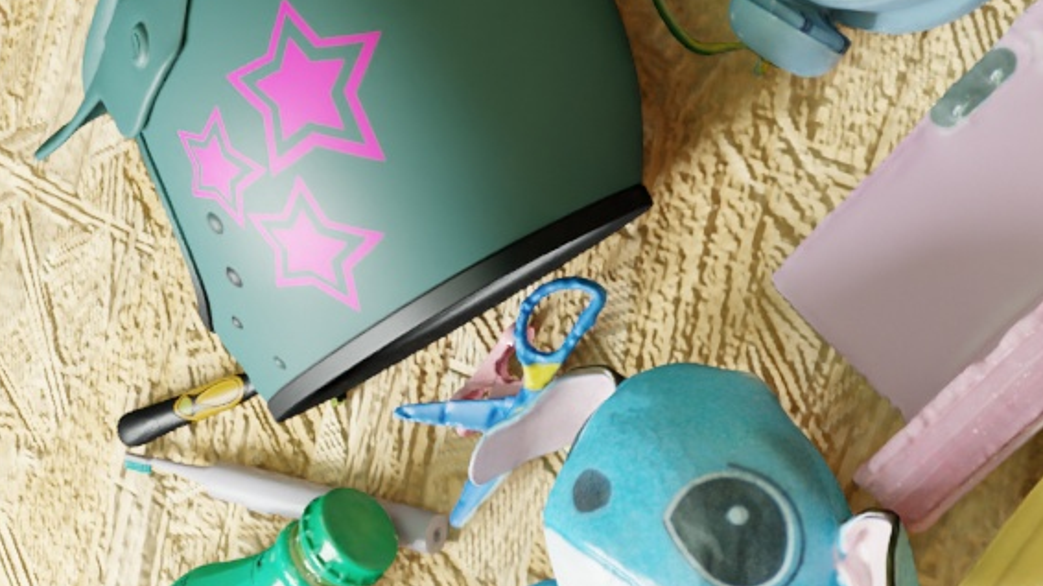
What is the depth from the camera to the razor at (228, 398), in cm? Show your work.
Opposite edges: (121, 443), (344, 389)
Physical size across the line of sight ≈ 11.0 cm
Size in the image = √((344 − 121)² + (443 − 389)²) = 229 px
Focal length ≈ 1690 px
Distance from the camera = focal length × physical size / size in the image = 1690 × 11.0 / 229 = 81.2 cm
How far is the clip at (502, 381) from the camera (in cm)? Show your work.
Opposite edges: (455, 431), (559, 365)
Physical size across the line of sight ≈ 5.3 cm
Size in the image = √((559 − 455)² + (431 − 365)²) = 123 px
Distance from the camera = focal length × physical size / size in the image = 1690 × 5.3 / 123 = 72.8 cm
